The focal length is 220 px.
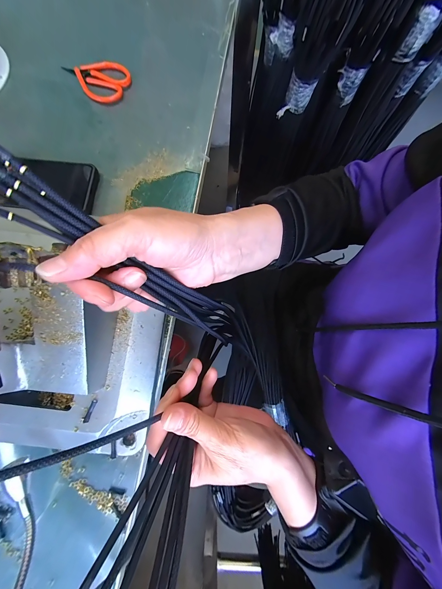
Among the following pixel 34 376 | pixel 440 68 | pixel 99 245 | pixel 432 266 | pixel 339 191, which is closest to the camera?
pixel 99 245

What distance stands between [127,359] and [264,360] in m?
0.24

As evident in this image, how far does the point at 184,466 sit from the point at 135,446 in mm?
119

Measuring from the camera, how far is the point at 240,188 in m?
0.79

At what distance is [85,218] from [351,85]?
43.7cm

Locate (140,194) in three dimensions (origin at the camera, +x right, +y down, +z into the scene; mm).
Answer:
(-115, -143, 320)

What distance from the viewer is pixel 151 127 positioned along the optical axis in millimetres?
343

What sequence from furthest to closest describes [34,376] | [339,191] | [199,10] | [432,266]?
[199,10] > [339,191] > [34,376] > [432,266]

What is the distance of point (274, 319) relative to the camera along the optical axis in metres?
0.41

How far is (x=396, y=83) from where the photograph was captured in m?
0.35

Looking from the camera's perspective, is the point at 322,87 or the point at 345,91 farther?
the point at 322,87

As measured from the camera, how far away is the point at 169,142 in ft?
1.10

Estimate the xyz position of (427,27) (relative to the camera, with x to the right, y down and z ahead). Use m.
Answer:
(0.249, -0.321, 0.269)

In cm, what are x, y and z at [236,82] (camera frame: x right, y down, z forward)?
(3.3, -44.5, 46.9)

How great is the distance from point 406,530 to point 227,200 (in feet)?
2.86

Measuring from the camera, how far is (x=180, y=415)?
15.5cm

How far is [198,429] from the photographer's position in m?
0.16

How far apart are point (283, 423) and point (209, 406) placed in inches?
9.33

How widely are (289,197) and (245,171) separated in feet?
1.94

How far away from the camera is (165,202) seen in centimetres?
31.6

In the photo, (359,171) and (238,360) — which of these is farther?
(238,360)

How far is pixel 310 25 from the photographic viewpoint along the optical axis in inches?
9.94

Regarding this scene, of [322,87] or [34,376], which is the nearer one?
[34,376]
